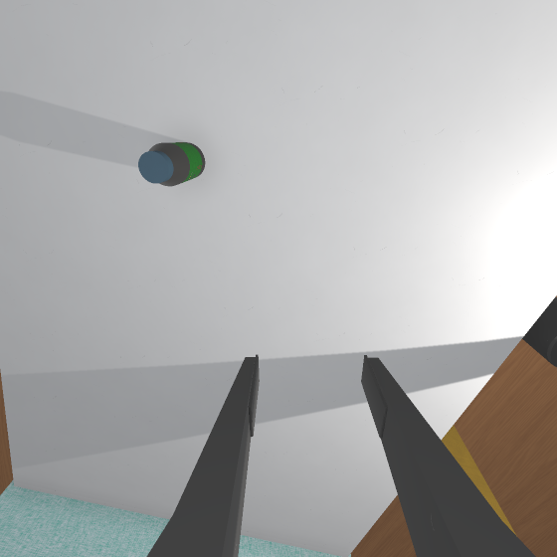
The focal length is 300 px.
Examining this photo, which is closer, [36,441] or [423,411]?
[423,411]

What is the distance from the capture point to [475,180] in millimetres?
390

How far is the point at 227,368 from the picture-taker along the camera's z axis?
538 mm

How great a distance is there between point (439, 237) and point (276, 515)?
0.73 metres

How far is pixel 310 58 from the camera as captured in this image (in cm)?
34.3

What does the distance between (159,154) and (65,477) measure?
80.0 cm

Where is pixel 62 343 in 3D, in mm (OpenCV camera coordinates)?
(-381, 115, 529)

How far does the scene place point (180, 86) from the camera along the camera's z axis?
0.36 meters

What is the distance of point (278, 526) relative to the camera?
0.74 m

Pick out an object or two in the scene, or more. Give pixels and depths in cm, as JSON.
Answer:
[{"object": "bottle", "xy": [171, 163], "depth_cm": 30.2}]

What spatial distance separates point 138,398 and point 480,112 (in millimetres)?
701

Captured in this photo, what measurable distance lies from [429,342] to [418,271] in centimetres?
13.5

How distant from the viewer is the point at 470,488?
0.215 ft

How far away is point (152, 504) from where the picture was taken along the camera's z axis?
28.47 inches

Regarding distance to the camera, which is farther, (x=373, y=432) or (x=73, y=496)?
(x=73, y=496)

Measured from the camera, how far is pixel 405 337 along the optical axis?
19.49 inches

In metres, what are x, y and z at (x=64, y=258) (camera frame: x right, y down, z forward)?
(-0.328, -0.031, 0.460)

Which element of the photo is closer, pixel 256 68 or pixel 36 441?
pixel 256 68
